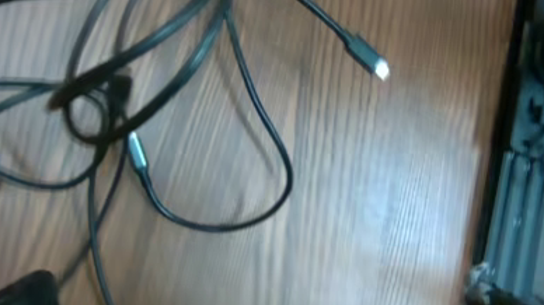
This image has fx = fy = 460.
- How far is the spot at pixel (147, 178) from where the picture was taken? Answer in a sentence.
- From where the picture was taken, the spot at pixel (147, 178) is about 34.0cm away.
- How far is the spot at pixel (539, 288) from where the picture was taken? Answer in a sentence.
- From where the picture was taken, the spot at pixel (539, 288) is about 43.4cm away.
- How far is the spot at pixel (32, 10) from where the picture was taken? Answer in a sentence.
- From where the picture was taken, the spot at pixel (32, 10) is about 31.8cm away.
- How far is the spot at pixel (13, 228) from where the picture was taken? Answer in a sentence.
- From where the picture was taken, the spot at pixel (13, 228) is about 31.3cm away.
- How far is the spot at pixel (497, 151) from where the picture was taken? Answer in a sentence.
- From where the picture was taken, the spot at pixel (497, 151) is about 43.5cm away.
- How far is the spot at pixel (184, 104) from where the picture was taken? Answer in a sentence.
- From where the picture was taken, the spot at pixel (184, 104) is about 34.9cm away.
